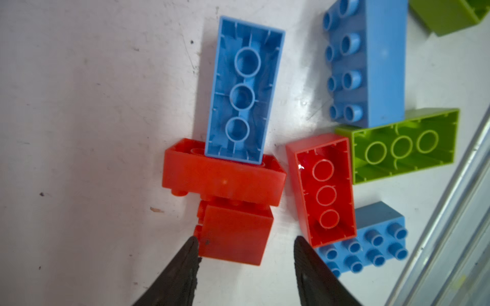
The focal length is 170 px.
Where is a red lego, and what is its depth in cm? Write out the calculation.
Pixel: (208, 176)
Edges: (164, 163), (283, 187)
Span in the image = sqrt((283 - 164)^2 + (187 - 163)^2) = 121 px
Physical span: about 6.3 cm
Distance from the camera = focal length * physical span / span in the image = 170 * 6.3 / 121 = 8.9 cm
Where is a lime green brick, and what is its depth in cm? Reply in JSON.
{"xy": [409, 145], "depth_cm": 10.2}
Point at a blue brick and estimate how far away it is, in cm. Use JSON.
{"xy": [249, 48], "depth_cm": 8.4}
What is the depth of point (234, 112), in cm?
9.5
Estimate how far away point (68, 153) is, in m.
0.11
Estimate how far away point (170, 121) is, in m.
0.11
